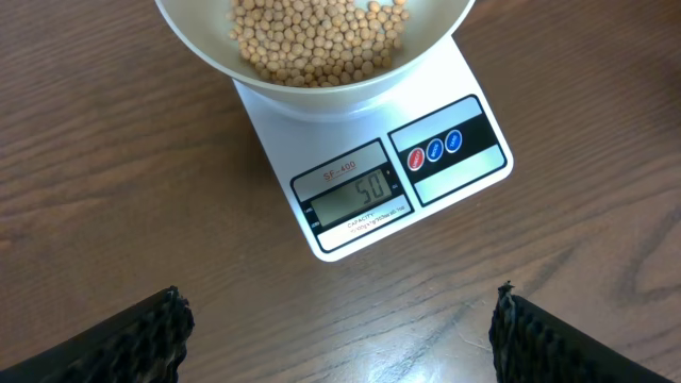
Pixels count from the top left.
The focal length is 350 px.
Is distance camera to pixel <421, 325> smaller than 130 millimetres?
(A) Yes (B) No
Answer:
B
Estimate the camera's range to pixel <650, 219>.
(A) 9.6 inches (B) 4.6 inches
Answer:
A
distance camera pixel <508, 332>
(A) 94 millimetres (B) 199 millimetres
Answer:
A
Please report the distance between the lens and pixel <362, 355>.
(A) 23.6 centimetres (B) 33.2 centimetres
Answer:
A
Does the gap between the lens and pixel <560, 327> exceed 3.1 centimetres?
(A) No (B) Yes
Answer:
B
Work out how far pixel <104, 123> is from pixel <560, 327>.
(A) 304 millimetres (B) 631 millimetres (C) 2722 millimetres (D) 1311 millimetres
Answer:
A
